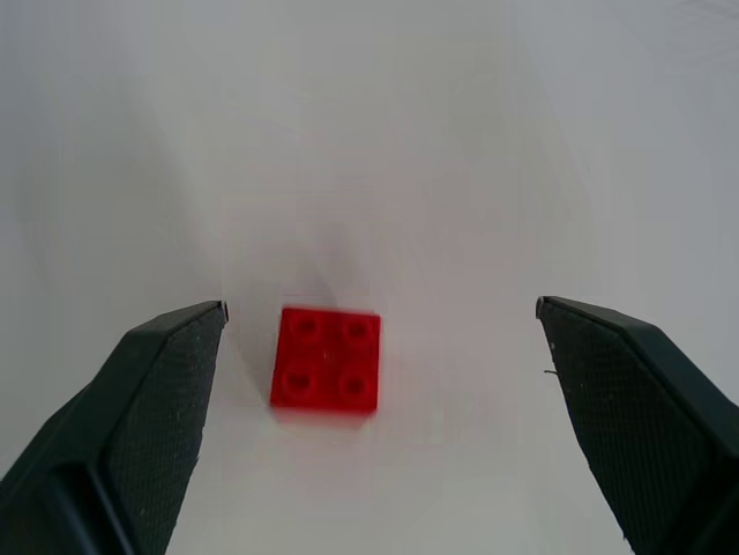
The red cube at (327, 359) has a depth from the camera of 132 mm.
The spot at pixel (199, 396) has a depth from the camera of 87 mm.
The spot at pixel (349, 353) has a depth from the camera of 134 mm.
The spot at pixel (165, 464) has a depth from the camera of 70 mm.
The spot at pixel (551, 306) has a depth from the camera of 96 mm.
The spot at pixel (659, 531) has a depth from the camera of 64 mm.
